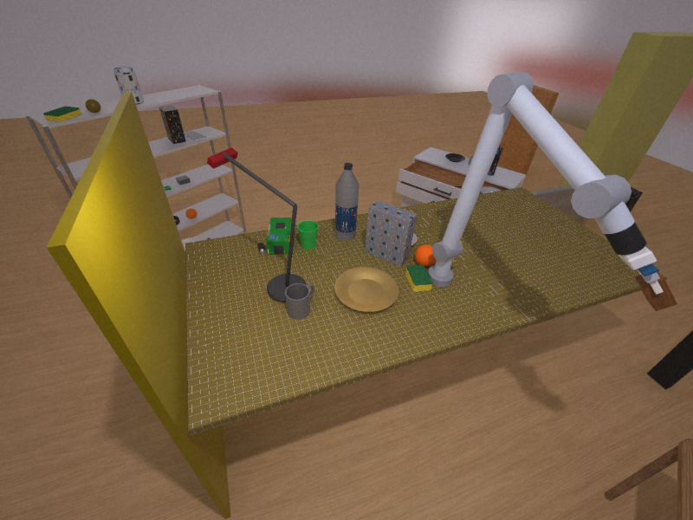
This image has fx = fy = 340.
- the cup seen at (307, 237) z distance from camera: 1.29m
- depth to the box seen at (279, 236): 1.29m
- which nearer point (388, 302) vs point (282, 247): Point (388, 302)
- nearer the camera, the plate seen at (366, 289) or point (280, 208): The plate seen at (366, 289)
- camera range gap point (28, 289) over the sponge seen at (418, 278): 0.80m
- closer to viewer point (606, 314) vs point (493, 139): Point (493, 139)
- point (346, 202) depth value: 1.28m
